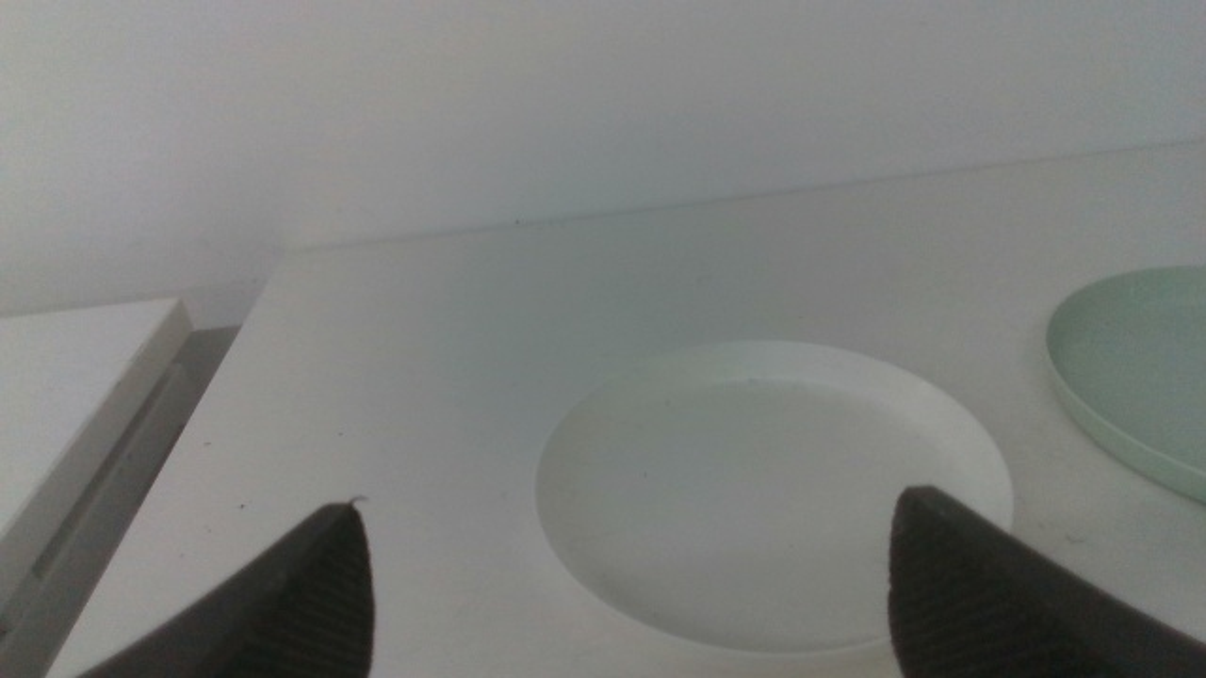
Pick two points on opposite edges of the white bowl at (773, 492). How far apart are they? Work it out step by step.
Real span ≈ 17.8 cm
Edge pixels: (536, 498), (1012, 498)
Span in pixels = 1012 − 536 = 476 px
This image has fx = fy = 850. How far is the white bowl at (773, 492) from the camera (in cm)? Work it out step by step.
Depth = focal length × real span / span in pixels = 850 × 17.8 / 476 = 31.8 cm
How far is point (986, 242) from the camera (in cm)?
51.8
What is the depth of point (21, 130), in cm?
55.7
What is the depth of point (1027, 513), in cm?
32.6
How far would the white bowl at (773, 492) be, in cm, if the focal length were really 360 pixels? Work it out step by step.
Depth = focal length × real span / span in pixels = 360 × 17.8 / 476 = 13.5 cm
